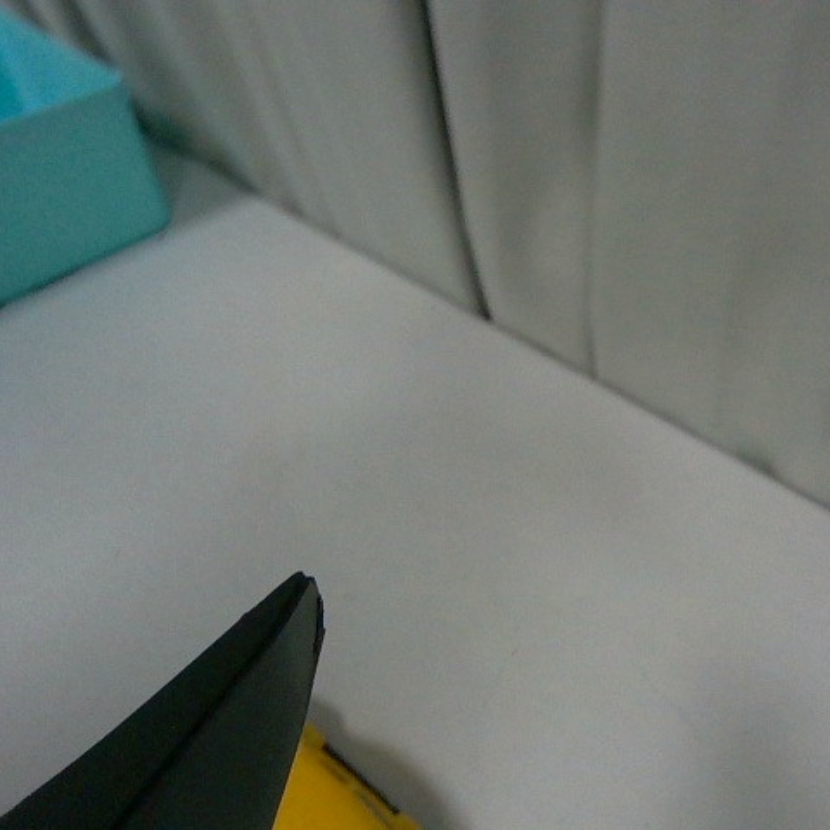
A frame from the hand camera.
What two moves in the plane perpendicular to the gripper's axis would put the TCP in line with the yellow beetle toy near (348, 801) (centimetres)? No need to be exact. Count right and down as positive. [-7, 18]
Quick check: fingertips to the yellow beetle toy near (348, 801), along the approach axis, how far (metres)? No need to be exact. 0.07
